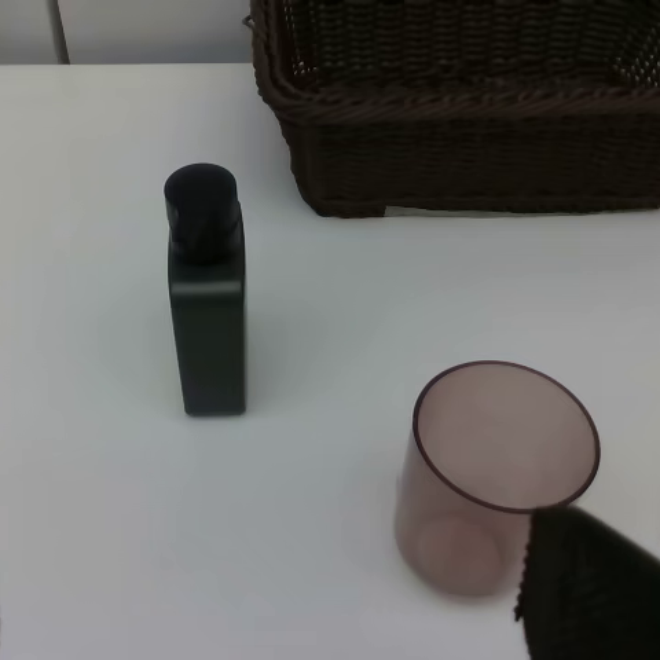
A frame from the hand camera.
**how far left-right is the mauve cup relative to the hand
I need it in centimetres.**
Right 11.1 centimeters.

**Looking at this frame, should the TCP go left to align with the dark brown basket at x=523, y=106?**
Nope.

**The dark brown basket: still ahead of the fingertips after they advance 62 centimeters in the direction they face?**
Nope.

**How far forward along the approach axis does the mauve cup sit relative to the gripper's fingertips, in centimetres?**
~20.2 centimeters.

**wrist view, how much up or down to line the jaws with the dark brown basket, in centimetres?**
Up 1.3 centimeters.

